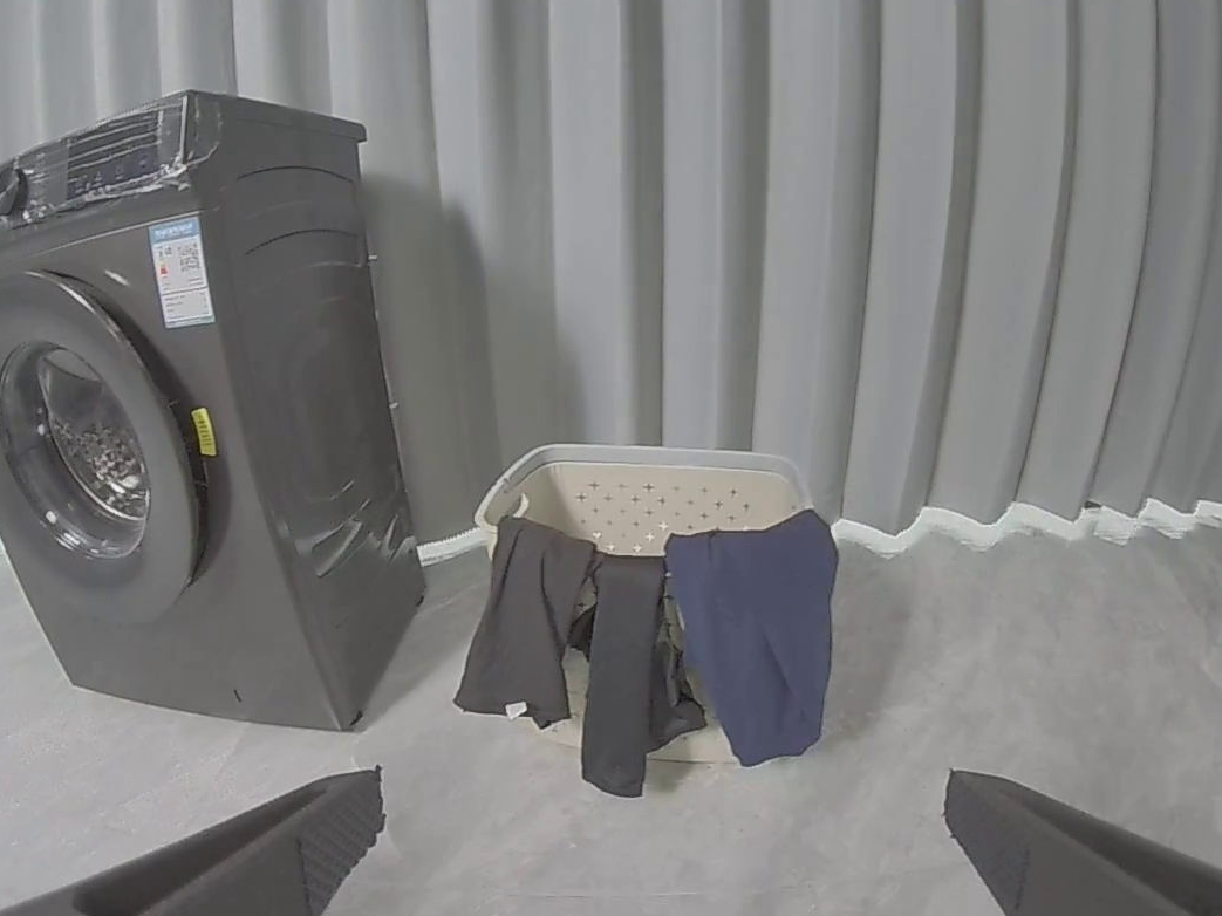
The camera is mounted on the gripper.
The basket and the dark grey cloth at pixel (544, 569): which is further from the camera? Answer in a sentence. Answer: Of the basket and the dark grey cloth at pixel (544, 569), the more distant from the viewpoint is the basket.
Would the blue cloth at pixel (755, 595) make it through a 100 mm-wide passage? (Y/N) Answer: N
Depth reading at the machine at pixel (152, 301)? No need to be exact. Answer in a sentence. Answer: The machine at pixel (152, 301) lies at roughly 524 mm from the camera.
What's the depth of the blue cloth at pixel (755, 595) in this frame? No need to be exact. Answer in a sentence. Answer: The distance between the camera and the blue cloth at pixel (755, 595) comes out to 586 mm.
